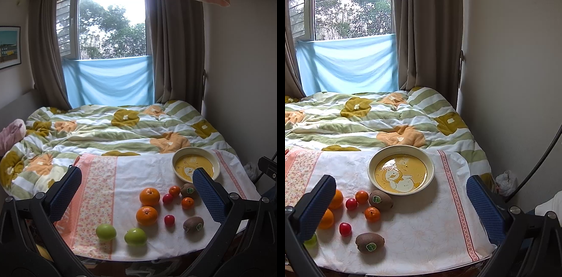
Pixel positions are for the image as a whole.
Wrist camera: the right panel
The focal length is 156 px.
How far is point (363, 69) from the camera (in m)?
1.533
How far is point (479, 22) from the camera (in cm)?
88.0
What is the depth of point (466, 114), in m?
1.355
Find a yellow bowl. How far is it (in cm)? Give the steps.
Pixel: (372, 164)
Edges: (367, 170), (434, 170)
Size in the image = 434 − 367 = 67 px
Actual size ≈ 20.0 cm
Distance from the camera = focal length × actual size / size in the image = 156 × 20.0 / 67 = 46.6 cm
